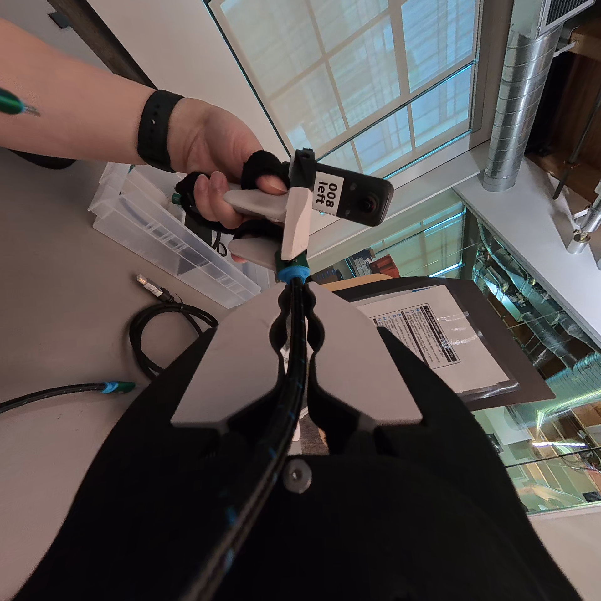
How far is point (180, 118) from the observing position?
214 millimetres

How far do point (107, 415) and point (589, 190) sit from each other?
156.62 inches

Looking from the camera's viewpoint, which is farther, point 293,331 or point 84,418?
point 84,418

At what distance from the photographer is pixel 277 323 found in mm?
99

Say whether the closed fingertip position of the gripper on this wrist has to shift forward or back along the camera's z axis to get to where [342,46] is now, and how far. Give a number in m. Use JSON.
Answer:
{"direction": "forward", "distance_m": 2.116}

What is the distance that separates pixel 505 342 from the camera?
0.506 metres

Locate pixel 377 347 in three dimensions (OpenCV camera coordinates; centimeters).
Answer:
(2.6, 1.6, 8.6)

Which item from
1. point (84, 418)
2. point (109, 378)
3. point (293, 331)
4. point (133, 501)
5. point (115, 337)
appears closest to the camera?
point (133, 501)

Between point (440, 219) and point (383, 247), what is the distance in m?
0.993

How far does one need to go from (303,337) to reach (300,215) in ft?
0.266

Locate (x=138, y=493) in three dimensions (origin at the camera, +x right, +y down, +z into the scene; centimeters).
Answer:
(-3.3, 3.9, 5.1)

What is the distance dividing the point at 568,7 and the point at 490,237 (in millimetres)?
2369

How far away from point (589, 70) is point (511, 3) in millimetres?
902

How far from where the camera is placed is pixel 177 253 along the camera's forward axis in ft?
1.254

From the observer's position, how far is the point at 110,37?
1928mm

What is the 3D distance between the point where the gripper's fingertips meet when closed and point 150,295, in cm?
31.7

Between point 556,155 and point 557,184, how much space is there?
1.366ft

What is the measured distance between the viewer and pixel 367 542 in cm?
4.2

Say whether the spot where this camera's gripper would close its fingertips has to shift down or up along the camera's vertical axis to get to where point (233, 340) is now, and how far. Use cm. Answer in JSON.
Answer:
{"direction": "down", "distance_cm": 2.2}

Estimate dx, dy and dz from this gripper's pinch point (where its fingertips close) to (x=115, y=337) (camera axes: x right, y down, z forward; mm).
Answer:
(-220, 51, 157)

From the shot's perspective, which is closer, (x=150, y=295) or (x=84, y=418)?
(x=84, y=418)

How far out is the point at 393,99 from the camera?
2.676m

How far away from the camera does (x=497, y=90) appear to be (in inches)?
106.53

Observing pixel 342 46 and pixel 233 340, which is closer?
pixel 233 340

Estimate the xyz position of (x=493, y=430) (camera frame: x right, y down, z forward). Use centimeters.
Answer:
(377.0, 254.7, 492.6)

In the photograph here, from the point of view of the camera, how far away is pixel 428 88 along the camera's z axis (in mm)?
2655

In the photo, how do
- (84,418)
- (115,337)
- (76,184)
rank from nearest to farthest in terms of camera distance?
(84,418) → (115,337) → (76,184)
